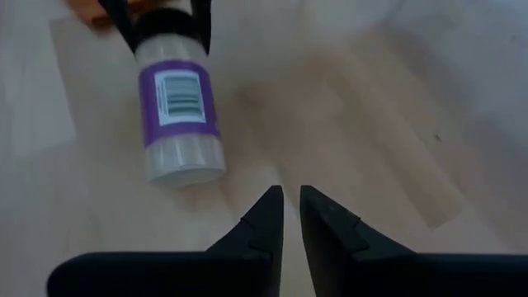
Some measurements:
If you read the photo like a line of Hebrew text, does the white-lidded jar come after or before the middle?
Answer:
after
Assuming x increases rightward, does the white-lidded jar have a smaller x-coordinate than the image's centre pixel?
Answer:
yes
